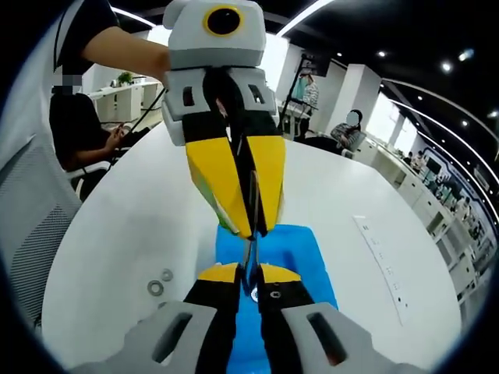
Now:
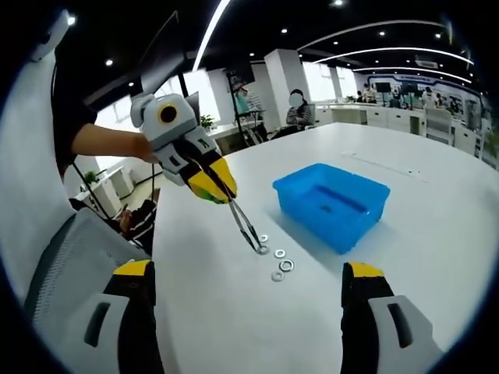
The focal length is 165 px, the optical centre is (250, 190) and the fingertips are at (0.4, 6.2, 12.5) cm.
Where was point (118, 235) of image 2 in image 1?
[63, 174]
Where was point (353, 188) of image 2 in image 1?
[317, 290]
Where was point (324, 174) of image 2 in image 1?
[303, 247]
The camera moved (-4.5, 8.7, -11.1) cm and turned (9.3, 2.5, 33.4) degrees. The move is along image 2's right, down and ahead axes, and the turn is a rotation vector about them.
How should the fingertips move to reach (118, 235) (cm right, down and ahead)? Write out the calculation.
Match in image 1: (63, 174)
Lens distortion: too large to triangulate
Depth ≈ 21.2 cm
Right of the camera ≈ -23.1 cm
Down from the camera ≈ 8.0 cm
Offset = (right, down, depth) − fingertips = (-23.1, 8.0, 21.2) − (0.4, 6.2, 12.5) = (-23.5, 1.8, 8.7) cm
Would closing now pinch that exact spot? no
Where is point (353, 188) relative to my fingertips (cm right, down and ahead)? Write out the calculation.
Match in image 1: (317, 290)
Lens distortion: too large to triangulate
Depth ≈ 24.6 cm
Right of the camera ≈ 17.9 cm
Down from the camera ≈ -0.4 cm
Offset = (right, down, depth) − fingertips = (17.9, -0.4, 24.6) − (0.4, 6.2, 12.5) = (17.5, -6.6, 12.1) cm
Would closing now pinch that exact spot? no
